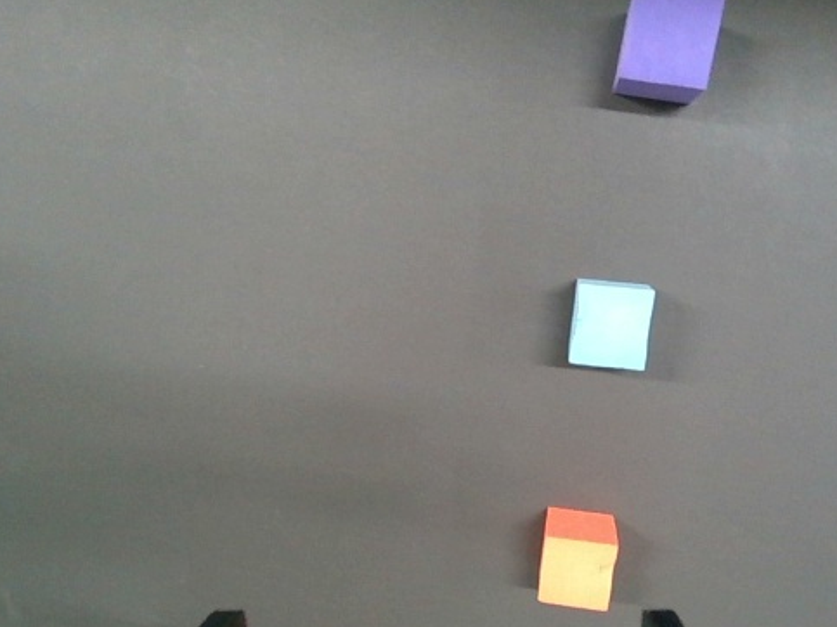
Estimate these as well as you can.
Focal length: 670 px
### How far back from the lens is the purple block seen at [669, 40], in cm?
46 centimeters, roughly.

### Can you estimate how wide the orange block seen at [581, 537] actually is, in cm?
My estimate is 6 centimeters.

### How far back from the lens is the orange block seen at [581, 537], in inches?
The depth is 22 inches.

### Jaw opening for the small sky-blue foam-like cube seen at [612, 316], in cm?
6 centimeters or so.

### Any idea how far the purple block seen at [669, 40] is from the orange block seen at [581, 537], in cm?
Estimated: 38 centimeters.

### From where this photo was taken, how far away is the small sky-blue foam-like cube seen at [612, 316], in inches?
20 inches.

